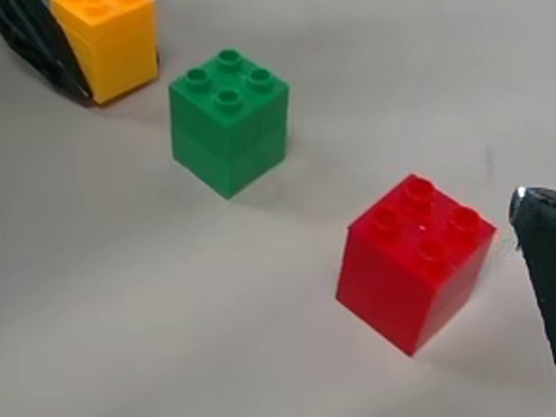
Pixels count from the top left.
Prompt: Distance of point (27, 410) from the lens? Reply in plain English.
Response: Relative to the camera, point (27, 410) sits at a depth of 21.2 centimeters.

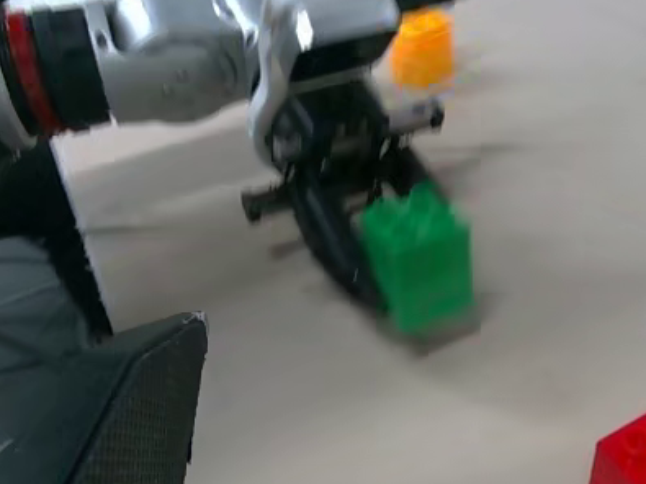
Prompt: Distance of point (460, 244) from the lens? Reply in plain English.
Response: Relative to the camera, point (460, 244) sits at a depth of 22.9 centimeters.

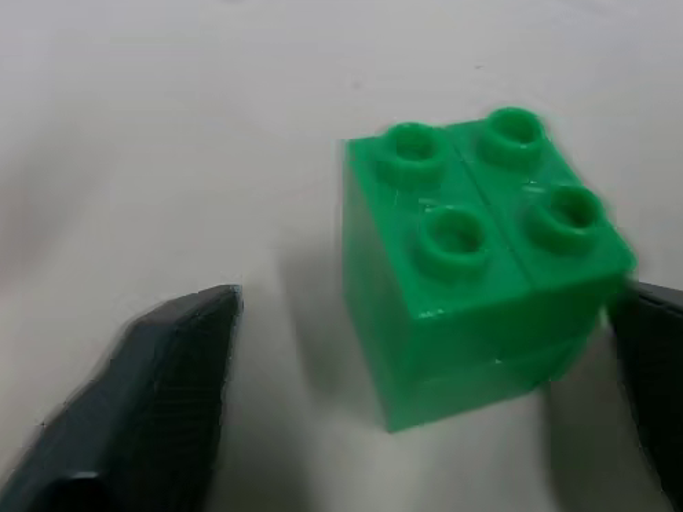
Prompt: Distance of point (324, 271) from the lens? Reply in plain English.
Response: Relative to the camera, point (324, 271) sits at a depth of 11.0 centimeters.

